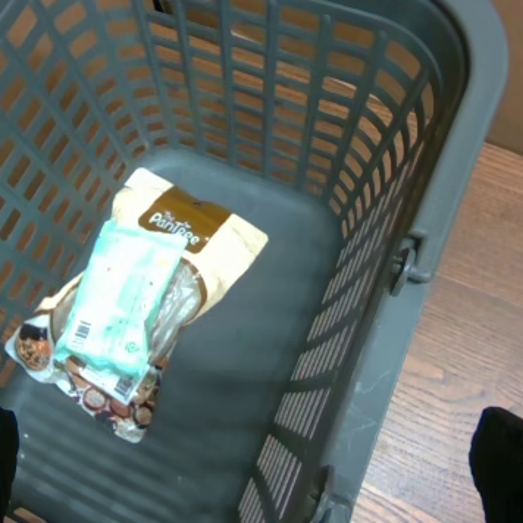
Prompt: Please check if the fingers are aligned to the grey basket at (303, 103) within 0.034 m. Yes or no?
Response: no

